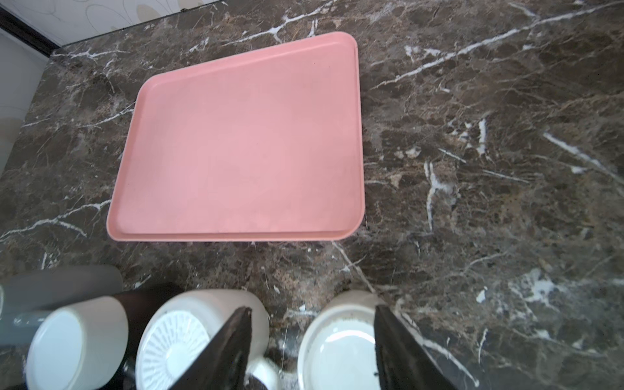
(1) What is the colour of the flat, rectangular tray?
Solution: The tray is pink.
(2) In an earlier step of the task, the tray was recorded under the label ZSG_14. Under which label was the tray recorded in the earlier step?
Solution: The label ZSG_14
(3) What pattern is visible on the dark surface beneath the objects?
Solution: Pale, marble-like veins
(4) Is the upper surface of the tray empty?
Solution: Yes, it is empty.
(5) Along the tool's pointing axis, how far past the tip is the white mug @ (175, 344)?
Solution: approximately 4.4 cm
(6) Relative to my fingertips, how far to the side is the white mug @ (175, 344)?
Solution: 10.8 cm left
